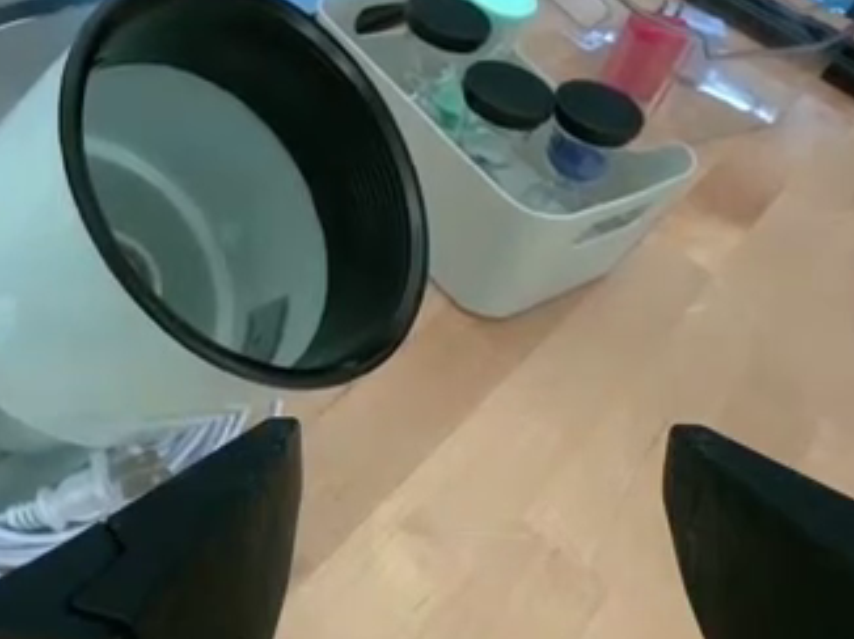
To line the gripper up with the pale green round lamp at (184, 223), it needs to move 8.7 centimeters to the left.
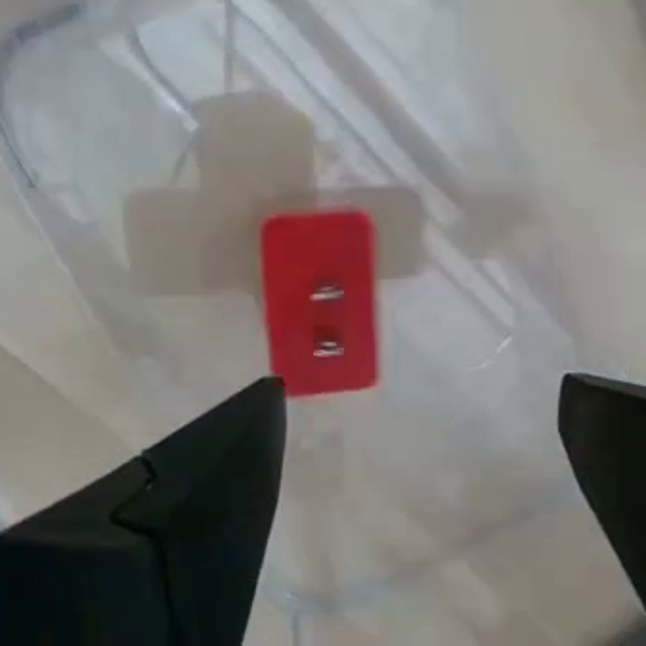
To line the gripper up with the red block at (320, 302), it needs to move 2.3 centimeters to the left.
